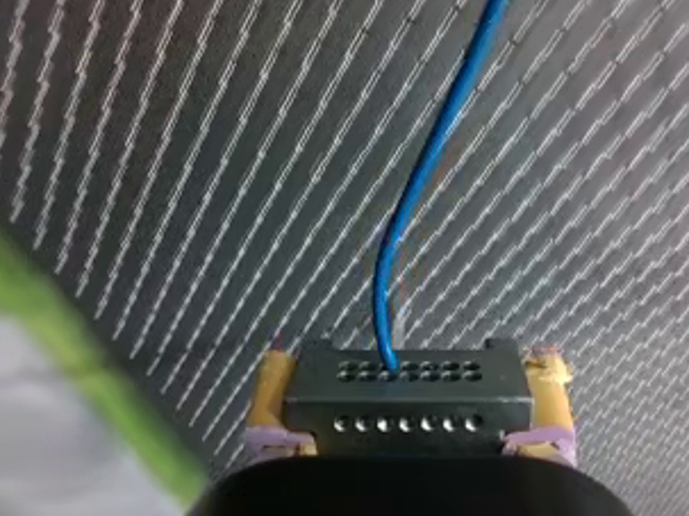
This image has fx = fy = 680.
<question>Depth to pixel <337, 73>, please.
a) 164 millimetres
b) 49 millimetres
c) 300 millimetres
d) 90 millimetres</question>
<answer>c)</answer>
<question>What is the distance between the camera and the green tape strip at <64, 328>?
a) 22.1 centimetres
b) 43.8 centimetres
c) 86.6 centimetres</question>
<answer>b)</answer>
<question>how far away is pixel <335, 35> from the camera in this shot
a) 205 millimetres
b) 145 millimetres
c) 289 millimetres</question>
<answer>c)</answer>
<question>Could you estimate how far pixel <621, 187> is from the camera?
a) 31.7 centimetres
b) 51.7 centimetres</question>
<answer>a)</answer>
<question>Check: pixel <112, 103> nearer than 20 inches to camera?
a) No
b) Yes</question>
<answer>b)</answer>
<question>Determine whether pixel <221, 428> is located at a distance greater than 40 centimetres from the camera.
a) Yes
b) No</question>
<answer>a)</answer>
